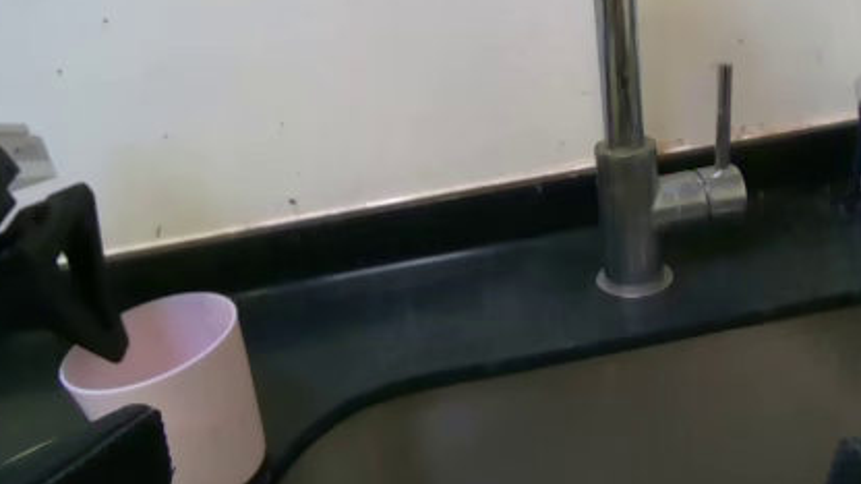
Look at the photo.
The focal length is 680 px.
If this photo were printed on thin paper and viewed from the printed side, on which side would the faucet at pixel [648, 201] be: right or left? Right.
Moving your eyes downward from the top of the picture, which do you hit first: the white cup at pixel [179, 375] or the faucet at pixel [648, 201]? The faucet.
Were the white cup at pixel [179, 375] swapped with the faucet at pixel [648, 201], would the white cup at pixel [179, 375] move toward the right side of the frame? Yes.
Would a small rightward shift of the gripper, as seen by the wrist camera, take it toward or away from the white cup at pixel [179, 375]? Away from.
Tearing strips off a print of this image starting at its top, which of the faucet at pixel [648, 201] or the white cup at pixel [179, 375] is torn away first? The faucet.
